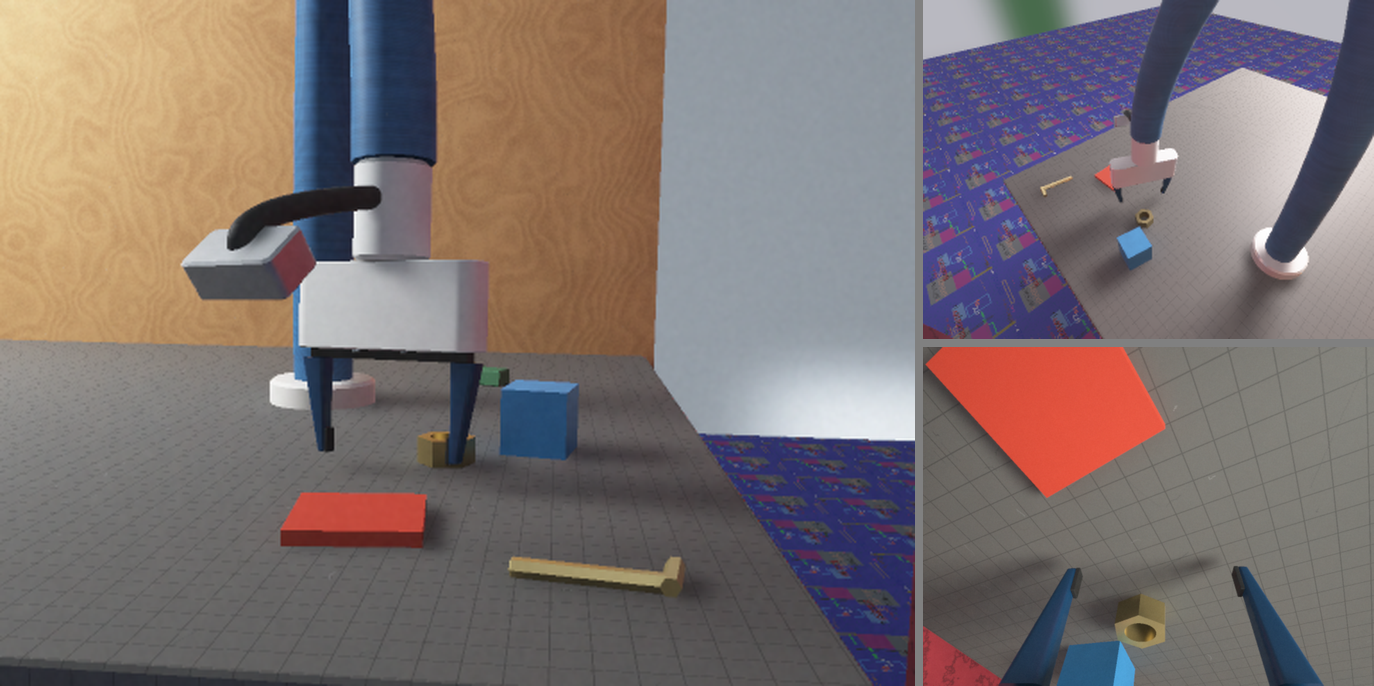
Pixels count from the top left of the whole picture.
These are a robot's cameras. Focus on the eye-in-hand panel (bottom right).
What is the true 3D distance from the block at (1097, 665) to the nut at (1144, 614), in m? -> Close to 0.069 metres.
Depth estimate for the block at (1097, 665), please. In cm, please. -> About 19.7 centimetres from the camera.
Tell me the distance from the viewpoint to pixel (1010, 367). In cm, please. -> Maybe 9.9 centimetres.
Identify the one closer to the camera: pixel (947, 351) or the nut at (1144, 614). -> Should be pixel (947, 351).
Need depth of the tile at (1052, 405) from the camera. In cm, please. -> Somewhere near 10.6 centimetres.
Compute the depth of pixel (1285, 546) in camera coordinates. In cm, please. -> 14.9 centimetres.
